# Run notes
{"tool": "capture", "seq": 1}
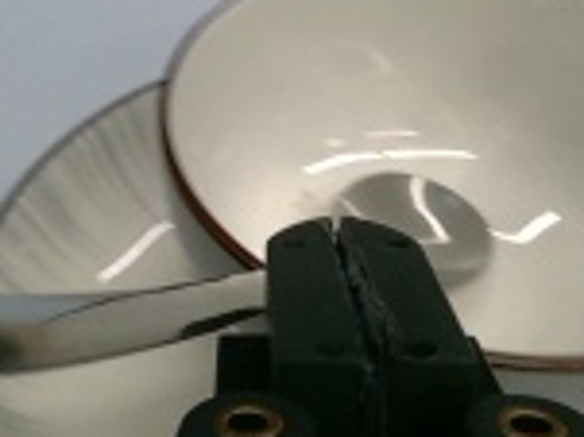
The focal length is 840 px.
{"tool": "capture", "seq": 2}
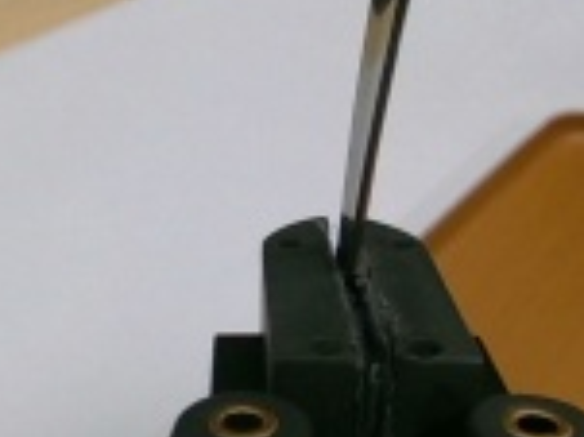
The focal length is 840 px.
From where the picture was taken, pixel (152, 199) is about 373 mm away.
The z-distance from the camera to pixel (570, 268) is 374 mm.
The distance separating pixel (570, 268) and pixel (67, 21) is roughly 326 mm.
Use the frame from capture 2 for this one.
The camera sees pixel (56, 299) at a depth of 323 mm.
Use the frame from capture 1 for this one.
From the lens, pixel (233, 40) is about 177 mm away.
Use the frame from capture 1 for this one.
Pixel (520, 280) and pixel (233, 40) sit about 84 mm from each other.
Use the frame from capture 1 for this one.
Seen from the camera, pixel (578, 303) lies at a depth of 185 mm.
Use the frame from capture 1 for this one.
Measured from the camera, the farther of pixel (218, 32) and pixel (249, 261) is pixel (218, 32).
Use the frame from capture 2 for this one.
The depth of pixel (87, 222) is 356 mm.
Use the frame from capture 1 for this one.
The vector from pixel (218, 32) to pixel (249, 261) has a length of 77 mm.
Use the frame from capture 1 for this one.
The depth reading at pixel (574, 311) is 184 mm.
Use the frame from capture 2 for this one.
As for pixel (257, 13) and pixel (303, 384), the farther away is pixel (257, 13).
